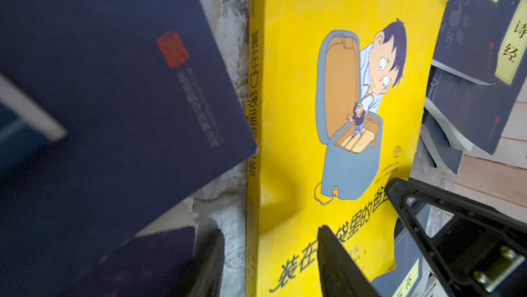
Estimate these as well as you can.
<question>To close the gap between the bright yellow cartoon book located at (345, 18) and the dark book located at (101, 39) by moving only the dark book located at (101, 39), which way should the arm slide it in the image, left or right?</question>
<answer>Right</answer>
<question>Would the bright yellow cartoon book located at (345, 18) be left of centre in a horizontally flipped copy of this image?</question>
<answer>Yes</answer>
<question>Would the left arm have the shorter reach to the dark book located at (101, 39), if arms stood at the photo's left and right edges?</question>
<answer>Yes</answer>
